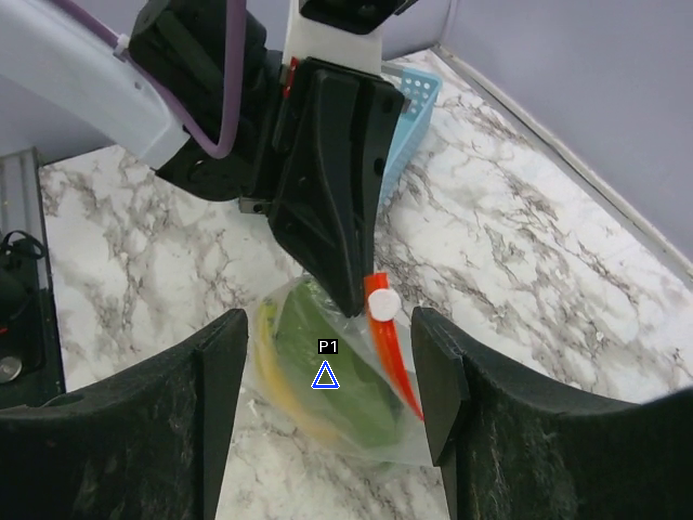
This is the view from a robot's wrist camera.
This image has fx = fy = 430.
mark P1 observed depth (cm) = 24.9
